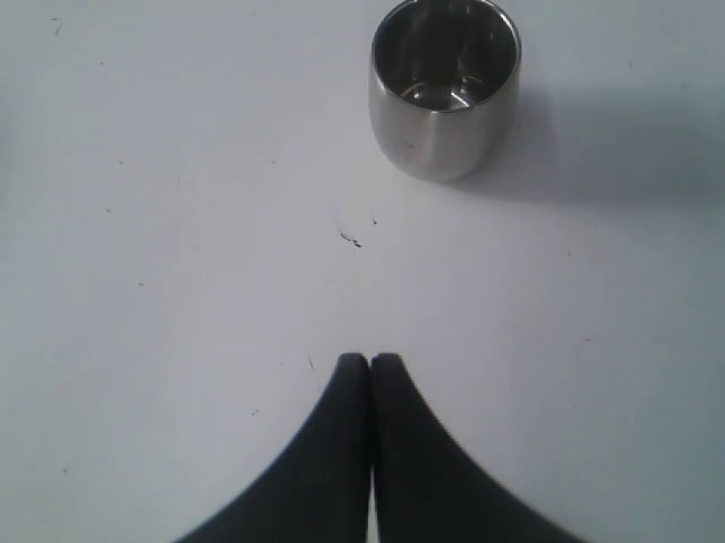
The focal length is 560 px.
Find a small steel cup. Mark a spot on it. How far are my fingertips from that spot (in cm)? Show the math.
Where the fingertips would meet: pixel (368, 394), depth ≈ 12.0 cm
Small steel cup: pixel (446, 55), depth ≈ 29.9 cm
Forward = object depth - fingertip depth = 29.9 - 12.0 = 17.9 cm
Right of the fingertips ≈ 4.4 cm
Down from the fingertips ≈ -13.4 cm
Distance = sqrt(forward^2 + right^2 + down^2) = sqrt(17.9^2 + 4.4^2 + (-13.4)^2) = 22.8 cm
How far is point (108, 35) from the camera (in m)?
0.387
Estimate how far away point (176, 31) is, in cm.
38.3
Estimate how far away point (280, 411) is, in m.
0.276
